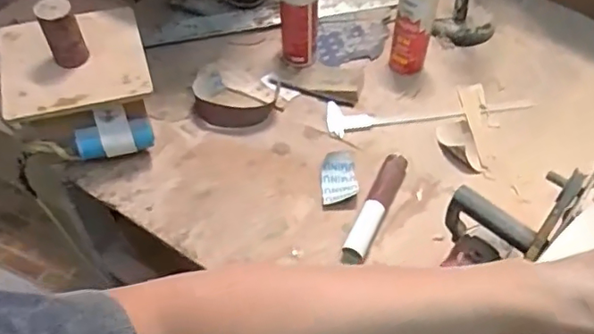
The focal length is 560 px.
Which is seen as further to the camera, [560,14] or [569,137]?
[560,14]

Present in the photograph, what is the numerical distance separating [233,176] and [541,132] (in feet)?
1.76

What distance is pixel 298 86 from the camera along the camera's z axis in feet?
3.31

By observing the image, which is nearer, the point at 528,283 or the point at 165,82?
the point at 528,283

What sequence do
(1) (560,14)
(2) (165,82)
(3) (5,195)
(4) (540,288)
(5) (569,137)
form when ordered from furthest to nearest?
1. (3) (5,195)
2. (1) (560,14)
3. (2) (165,82)
4. (5) (569,137)
5. (4) (540,288)

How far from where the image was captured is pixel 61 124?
846 mm

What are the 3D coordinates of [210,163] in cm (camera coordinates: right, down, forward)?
(-13.7, -0.4, 91.0)

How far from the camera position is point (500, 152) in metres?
0.93

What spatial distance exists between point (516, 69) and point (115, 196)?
753 millimetres

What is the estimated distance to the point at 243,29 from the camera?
109.3cm

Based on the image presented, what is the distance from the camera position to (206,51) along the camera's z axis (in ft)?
3.50

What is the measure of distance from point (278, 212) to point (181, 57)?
0.39 meters

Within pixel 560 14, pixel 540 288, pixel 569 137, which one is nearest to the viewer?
pixel 540 288

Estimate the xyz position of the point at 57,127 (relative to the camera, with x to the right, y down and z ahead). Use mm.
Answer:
(-351, -58, 861)

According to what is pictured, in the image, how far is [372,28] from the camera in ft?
3.64

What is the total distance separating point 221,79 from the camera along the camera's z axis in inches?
39.58

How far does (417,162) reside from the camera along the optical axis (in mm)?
920

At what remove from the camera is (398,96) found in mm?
1023

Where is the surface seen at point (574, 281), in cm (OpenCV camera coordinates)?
(15.9, 6.6, 31.0)

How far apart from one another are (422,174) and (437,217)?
0.10 m

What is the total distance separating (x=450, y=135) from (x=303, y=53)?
30.8cm

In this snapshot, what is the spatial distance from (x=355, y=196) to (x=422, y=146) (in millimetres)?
169

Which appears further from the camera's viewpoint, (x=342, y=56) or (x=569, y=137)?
(x=342, y=56)
